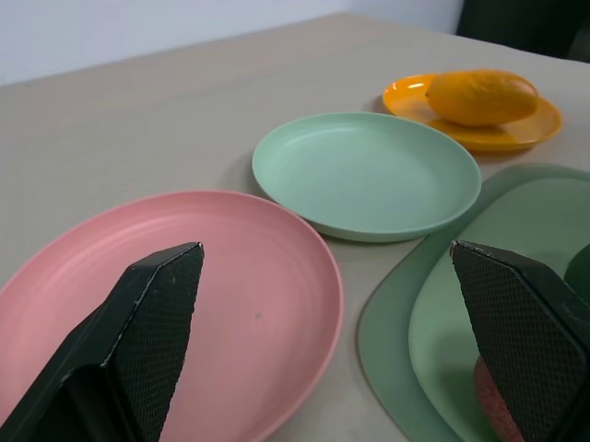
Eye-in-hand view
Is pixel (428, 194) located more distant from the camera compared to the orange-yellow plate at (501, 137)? No.
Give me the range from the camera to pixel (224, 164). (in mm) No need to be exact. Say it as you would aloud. Three hundred forty-two millimetres.
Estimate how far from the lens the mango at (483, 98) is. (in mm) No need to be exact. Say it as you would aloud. Three hundred sixty-seven millimetres.
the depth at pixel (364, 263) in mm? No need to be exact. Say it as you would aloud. Two hundred forty-six millimetres.
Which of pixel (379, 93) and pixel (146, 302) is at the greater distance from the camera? Pixel (379, 93).
